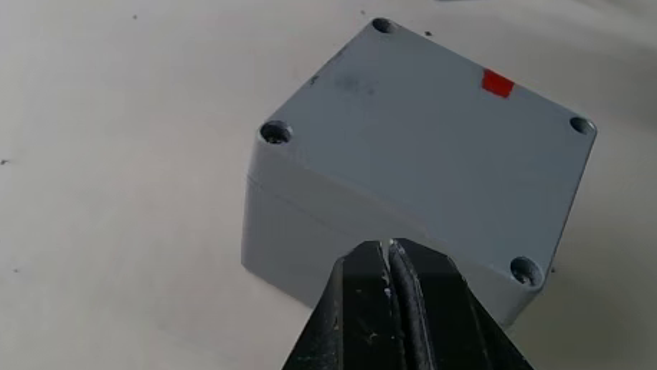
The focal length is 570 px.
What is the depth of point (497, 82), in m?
0.170
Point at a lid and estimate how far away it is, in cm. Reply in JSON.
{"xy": [428, 136], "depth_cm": 14.9}
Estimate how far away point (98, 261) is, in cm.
16.7
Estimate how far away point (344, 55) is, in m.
0.163
